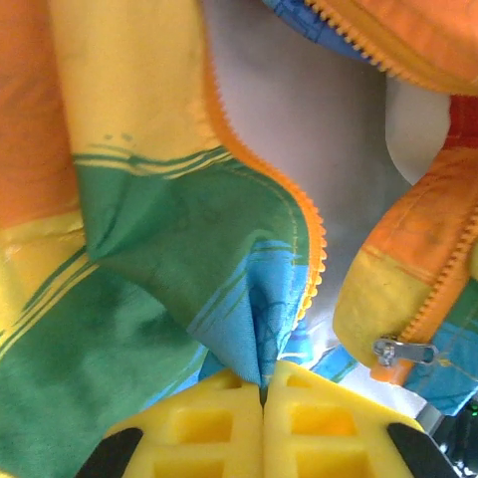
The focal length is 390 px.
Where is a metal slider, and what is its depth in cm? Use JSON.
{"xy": [389, 351], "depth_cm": 15.3}
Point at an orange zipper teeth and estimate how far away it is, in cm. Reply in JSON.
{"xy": [221, 123], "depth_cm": 12.2}
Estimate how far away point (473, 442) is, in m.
0.364
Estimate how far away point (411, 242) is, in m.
0.150
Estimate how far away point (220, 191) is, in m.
0.103
